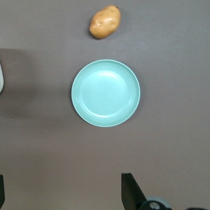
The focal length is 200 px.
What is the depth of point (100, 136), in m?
0.629
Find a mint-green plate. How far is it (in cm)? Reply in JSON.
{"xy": [106, 93], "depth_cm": 59.4}
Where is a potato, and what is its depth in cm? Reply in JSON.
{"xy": [105, 22], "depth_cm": 51.2}
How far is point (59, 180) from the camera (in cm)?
66.9
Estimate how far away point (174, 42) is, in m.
0.559
